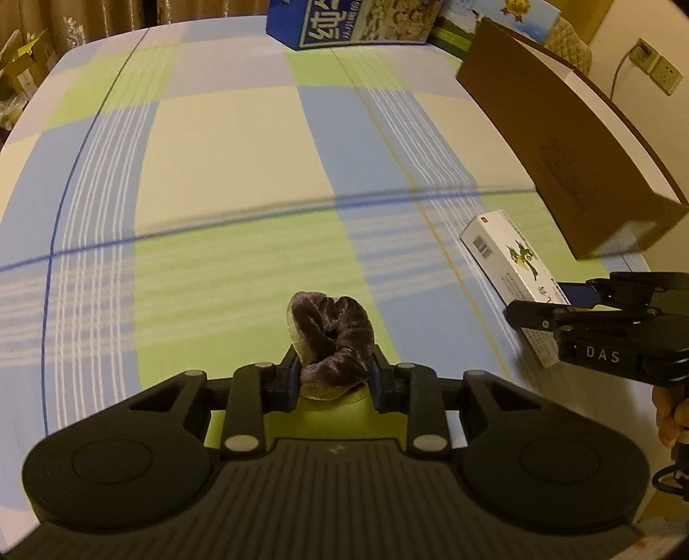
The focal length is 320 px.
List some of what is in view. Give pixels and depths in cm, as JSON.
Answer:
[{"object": "purple velvet scrunchie", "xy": [331, 331], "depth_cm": 14.3}]

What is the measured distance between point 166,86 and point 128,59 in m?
0.137

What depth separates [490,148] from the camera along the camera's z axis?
0.327 metres

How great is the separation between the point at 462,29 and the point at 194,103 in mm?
496

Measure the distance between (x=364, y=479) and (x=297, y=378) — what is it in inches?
3.07

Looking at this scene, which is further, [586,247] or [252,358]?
[586,247]

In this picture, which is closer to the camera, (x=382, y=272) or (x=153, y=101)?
(x=382, y=272)

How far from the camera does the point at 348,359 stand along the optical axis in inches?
5.19

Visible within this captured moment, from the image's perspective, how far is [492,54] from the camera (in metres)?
0.324

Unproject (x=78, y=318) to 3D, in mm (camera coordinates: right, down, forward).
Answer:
(-160, 28, 150)

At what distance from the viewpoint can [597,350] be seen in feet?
0.379

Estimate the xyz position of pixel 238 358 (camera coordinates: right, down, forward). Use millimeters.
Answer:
(-53, 46, 165)

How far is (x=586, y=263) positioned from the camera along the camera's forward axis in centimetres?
27.1

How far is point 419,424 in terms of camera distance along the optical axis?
0.068 meters

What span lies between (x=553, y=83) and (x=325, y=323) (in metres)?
0.351

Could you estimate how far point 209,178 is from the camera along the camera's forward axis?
8.68 inches

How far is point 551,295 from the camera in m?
0.199

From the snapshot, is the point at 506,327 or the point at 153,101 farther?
the point at 153,101
